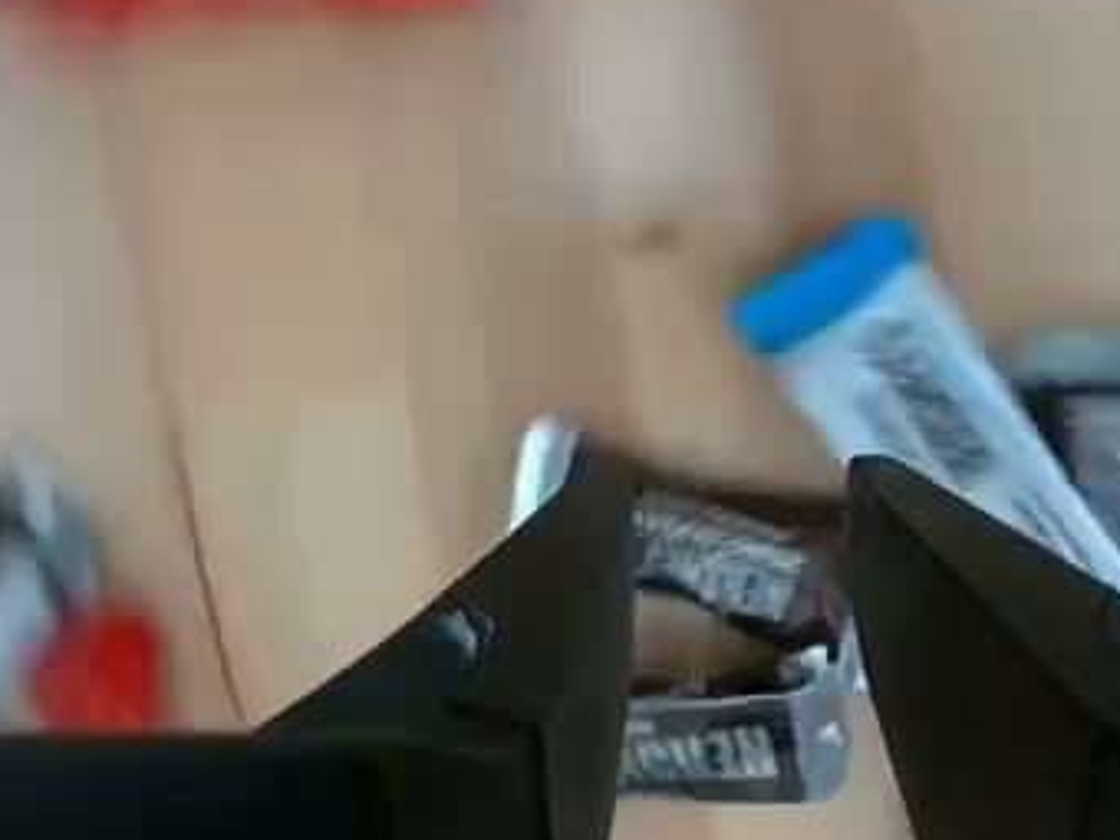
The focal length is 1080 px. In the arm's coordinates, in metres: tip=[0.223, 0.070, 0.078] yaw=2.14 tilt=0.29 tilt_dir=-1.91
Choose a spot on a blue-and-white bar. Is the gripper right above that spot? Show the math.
Blue-and-white bar: at (933, 406)
Where the gripper would land: (803, 387)
Offset right in the picture ≈ 0.022 m
Offset up in the picture ≈ -0.002 m
Picture right, in the arm's axes = (cos(yaw), sin(yaw)) = (cos(2.14), sin(2.14)) = (-0.539, 0.842)
Picture up, in the arm's axes = (-sin(yaw), cos(yaw)) = (-0.842, -0.539)
Move = offset right × picture right + offset up × picture up = 0.022 × (-0.539, 0.842) + (-0.002) × (-0.842, -0.539) = (-0.010, 0.020) m
Target = tip + move = (0.223, 0.070) + (-0.010, 0.020) = (0.213, 0.090) m
Length of the move = √((-0.010)² + 0.020²) = 0.022 m
Lined up (within 0.02 m)? 0.022 ≥ 0.02, so no
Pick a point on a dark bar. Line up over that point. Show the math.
Dark bar: at (719, 564)
Where the gripper would land: (803, 387)
Offset right in the picture ≈ -0.014 m
Offset up in the picture ≈ -0.033 m
Picture right, in the arm's axes = (cos(yaw), sin(yaw)) = (cos(2.14), sin(2.14)) = (-0.539, 0.842)
Picture up, in the arm's axes = (-sin(yaw), cos(yaw)) = (-0.842, -0.539)
Move = offset right × picture right + offset up × picture up = -0.014 × (-0.539, 0.842) + (-0.033) × (-0.842, -0.539) = (0.035, 0.006) m
Target = tip + move = (0.223, 0.070) + (0.035, 0.006) = (0.258, 0.076) m
Length of the move = √(0.035² + 0.006²) = 0.036 m
Lined up before moving (within 0.02 m)? 0.036 ≥ 0.02, so no
